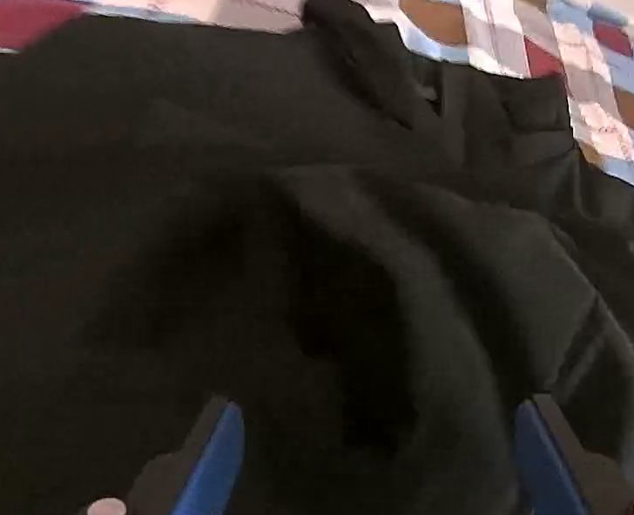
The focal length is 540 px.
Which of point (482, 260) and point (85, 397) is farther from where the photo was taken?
point (482, 260)

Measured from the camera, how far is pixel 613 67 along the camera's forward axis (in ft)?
1.89

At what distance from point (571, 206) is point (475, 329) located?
0.18 metres

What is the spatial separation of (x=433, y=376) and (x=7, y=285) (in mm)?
135

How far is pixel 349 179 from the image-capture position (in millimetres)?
192

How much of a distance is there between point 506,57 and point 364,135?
11.72 inches

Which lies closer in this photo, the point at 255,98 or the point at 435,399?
the point at 435,399

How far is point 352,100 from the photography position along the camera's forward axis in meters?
0.27

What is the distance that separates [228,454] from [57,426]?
0.06m

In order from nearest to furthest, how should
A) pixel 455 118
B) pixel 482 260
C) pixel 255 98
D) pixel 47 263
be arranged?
pixel 47 263 → pixel 482 260 → pixel 255 98 → pixel 455 118

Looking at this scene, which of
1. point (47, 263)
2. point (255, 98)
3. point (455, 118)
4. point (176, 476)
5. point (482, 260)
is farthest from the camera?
point (455, 118)

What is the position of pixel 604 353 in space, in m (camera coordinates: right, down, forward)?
(0.109, 0.037, 0.181)

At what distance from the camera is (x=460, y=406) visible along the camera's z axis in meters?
0.16

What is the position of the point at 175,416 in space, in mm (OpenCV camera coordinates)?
(-42, 45, 147)

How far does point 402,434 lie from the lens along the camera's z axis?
0.525 feet

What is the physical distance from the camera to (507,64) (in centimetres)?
47.0

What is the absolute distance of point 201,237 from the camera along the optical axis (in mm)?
175

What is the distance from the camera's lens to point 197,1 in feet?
1.16

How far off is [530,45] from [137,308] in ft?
1.70

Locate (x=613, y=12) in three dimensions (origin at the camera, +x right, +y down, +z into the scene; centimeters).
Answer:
(40.8, -35.0, 61.5)

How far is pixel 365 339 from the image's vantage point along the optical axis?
0.17 metres

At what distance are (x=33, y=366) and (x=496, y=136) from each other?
26.9 centimetres

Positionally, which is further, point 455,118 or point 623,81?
point 623,81
